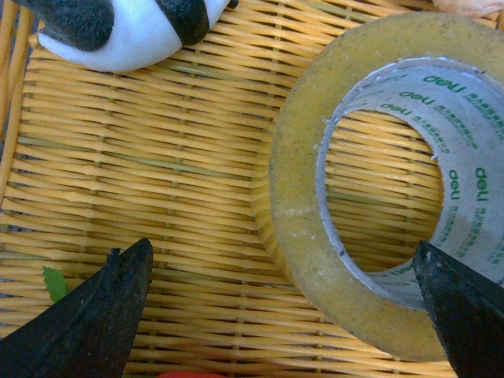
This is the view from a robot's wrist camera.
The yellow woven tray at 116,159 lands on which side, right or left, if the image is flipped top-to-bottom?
left

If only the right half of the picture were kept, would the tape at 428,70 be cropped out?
no

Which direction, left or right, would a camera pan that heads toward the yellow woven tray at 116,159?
left

